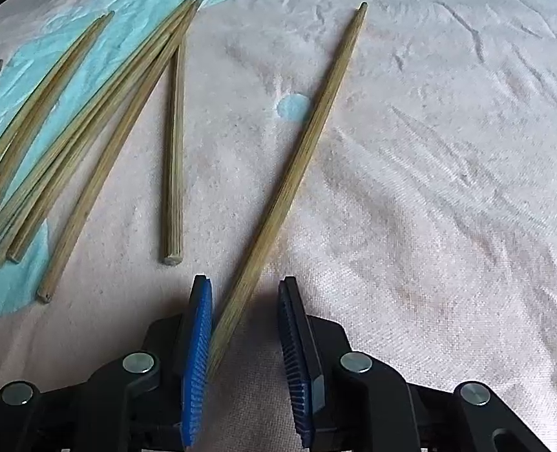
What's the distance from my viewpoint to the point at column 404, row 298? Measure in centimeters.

12.5 centimeters.

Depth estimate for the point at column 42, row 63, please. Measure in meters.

0.262 meters.

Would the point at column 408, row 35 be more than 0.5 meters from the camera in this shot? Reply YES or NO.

NO.

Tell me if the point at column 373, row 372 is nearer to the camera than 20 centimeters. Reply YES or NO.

YES.

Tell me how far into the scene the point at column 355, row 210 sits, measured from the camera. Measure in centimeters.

14.6 centimeters.

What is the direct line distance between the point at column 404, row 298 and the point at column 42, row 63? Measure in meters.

0.310 meters.

